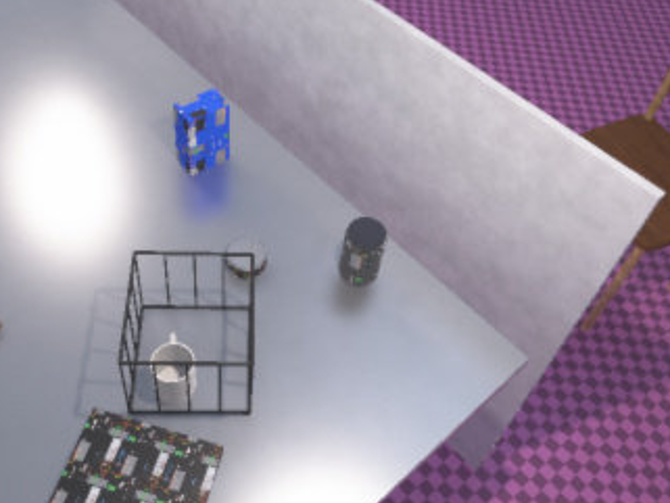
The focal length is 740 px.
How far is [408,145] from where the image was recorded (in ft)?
5.32

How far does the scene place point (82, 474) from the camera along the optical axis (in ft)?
3.97

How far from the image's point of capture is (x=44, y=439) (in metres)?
1.26

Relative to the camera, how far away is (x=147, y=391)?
52.55 inches

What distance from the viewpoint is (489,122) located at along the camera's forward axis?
1411 mm

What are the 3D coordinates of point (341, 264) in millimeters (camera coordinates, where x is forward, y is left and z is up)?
(1511, -12, -24)

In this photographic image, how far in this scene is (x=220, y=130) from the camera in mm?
1602

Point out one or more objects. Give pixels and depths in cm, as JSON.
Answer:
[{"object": "mug", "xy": [174, 389], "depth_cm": 128.2}, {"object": "jar", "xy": [362, 251], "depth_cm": 143.7}]

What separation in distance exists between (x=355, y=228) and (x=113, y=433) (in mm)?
574

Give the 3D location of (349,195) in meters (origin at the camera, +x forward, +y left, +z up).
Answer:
(1.896, -0.037, 0.145)

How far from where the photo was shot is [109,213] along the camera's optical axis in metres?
1.56

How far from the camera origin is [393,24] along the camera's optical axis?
1456 millimetres

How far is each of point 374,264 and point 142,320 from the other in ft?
1.52

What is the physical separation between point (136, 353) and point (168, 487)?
253 millimetres
